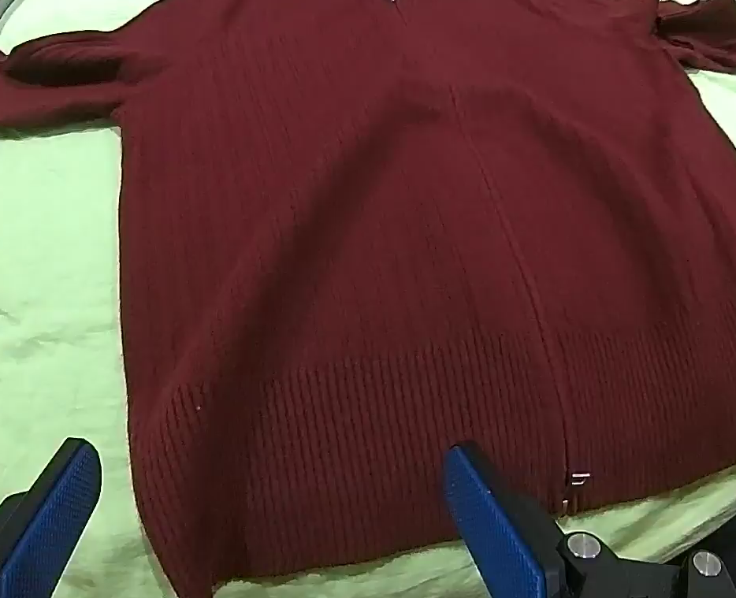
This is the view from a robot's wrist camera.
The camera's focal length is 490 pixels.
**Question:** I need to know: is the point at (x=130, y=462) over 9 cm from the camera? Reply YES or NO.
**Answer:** YES

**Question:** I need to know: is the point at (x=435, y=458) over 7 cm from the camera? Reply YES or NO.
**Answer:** YES

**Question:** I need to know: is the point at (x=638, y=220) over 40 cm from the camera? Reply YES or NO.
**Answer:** NO

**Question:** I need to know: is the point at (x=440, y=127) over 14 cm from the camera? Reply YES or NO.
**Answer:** YES

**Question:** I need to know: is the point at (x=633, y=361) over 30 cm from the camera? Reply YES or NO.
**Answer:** NO

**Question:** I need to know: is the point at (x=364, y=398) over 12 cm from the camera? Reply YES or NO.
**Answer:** YES

